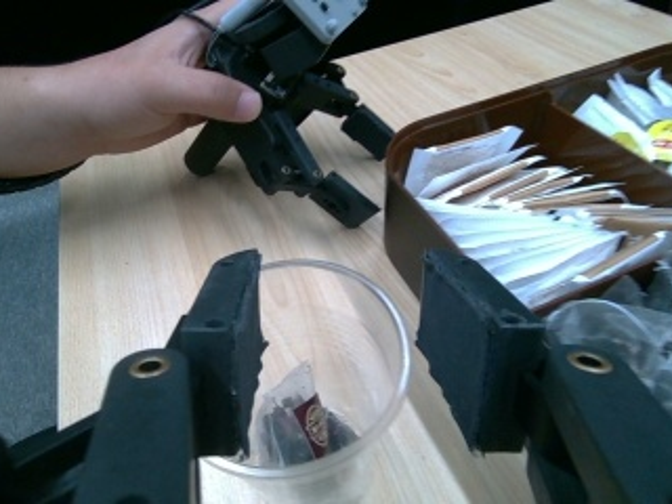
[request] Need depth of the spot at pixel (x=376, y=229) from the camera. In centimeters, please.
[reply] The spot at pixel (x=376, y=229) sits about 29.4 centimeters away.
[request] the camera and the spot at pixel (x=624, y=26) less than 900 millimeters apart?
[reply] Yes.
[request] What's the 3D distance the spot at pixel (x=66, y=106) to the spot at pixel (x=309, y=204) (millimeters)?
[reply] roughly 157 millimeters
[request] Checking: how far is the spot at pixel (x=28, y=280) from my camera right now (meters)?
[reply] Roughly 1.143 meters.
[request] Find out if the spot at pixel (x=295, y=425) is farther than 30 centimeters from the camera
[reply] No.
